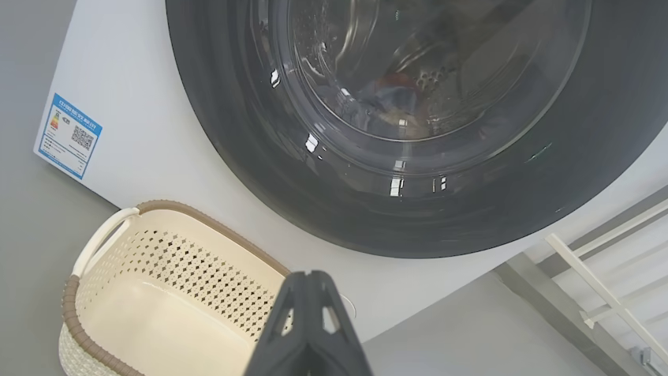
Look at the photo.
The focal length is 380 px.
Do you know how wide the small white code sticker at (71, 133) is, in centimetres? 7.4
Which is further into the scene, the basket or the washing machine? basket
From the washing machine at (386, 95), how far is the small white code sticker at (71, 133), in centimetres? 40.6
